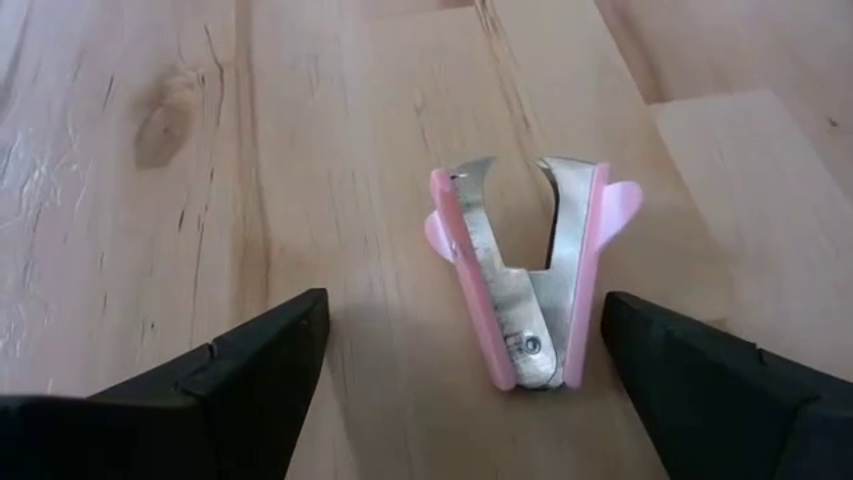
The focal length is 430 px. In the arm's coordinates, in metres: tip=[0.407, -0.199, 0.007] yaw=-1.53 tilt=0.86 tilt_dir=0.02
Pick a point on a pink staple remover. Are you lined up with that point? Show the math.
Pink staple remover: at (529, 278)
Spot straight below the gripper: (469, 318)
Offset right in the image ≈ 0.012 m
Offset up in the image ≈ 0.004 m
Image right, in the arm's axes = (cos(yaw), sin(yaw)) = (cos(-1.53), sin(-1.53)) = (0.041, -0.999)
Image up, in the arm's axes = (-sin(yaw), cos(yaw)) = (0.999, 0.041)
Move = offset right · image right + offset up · image up = 0.012 · (0.041, -0.999) + 0.004 · (0.999, 0.041) = (0.004, -0.012) m
New position = tip + move = (0.407, -0.199) + (0.004, -0.012) = (0.411, -0.211) m
Distance to move = √(0.004² + (-0.012)²) = 0.013 m
Lined up (within 0.02 m)? 0.013 < 0.02, so yes
